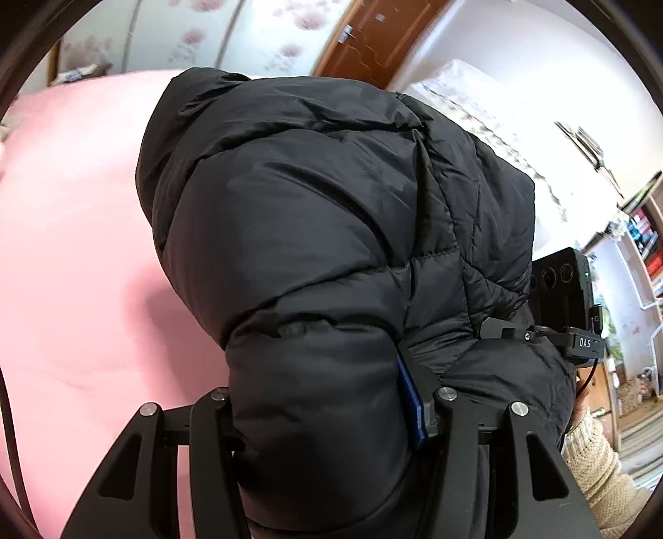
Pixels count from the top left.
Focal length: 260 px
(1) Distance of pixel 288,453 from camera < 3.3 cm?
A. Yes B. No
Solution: B
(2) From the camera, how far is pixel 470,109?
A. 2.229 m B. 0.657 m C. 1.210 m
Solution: C
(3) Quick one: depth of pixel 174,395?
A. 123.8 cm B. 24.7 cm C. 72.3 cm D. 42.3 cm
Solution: B
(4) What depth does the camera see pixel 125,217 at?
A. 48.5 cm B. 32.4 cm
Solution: B
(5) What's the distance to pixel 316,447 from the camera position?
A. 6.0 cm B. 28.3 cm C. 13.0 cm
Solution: A
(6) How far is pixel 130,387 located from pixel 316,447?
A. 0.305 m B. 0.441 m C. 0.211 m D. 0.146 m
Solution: A
